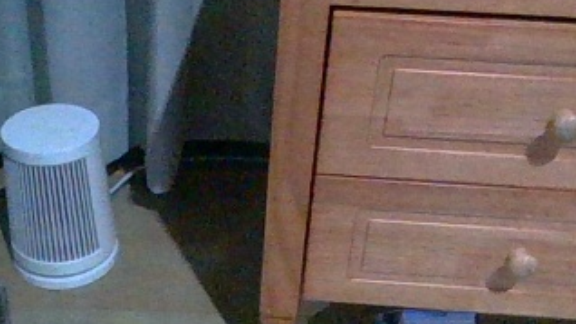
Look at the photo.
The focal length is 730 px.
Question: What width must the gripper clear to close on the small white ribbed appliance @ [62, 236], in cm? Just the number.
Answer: 11.8

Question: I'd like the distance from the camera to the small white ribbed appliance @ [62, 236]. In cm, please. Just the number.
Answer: 85.5

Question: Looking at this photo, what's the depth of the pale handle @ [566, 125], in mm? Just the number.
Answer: 566

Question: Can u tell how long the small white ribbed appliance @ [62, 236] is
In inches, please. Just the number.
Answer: 8.9

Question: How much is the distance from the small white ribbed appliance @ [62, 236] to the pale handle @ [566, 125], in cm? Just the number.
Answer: 55.8

